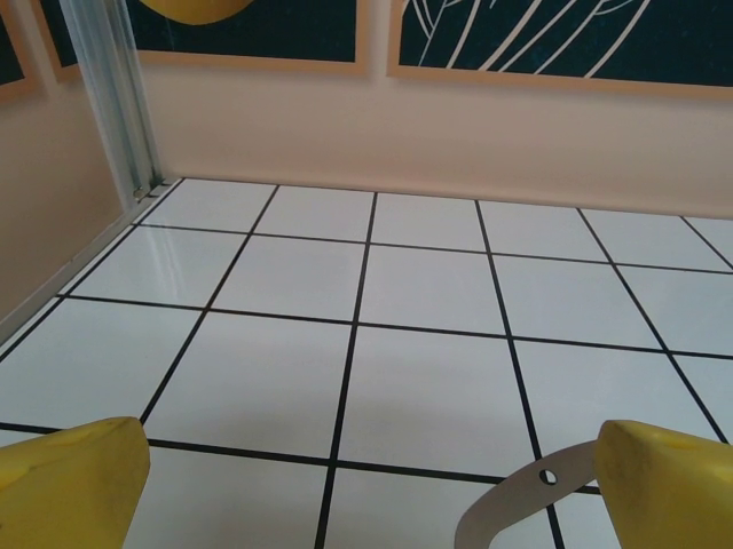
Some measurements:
The distance between the lens and pixel (206, 476) is 207 millimeters.
Given pixel (655, 454) and pixel (583, 47), the farther one from the lens is pixel (583, 47).
The z-distance from the camera to pixel (236, 65) is 446 millimeters.
The distance from the camera to pixel (557, 262) is 366 millimeters.
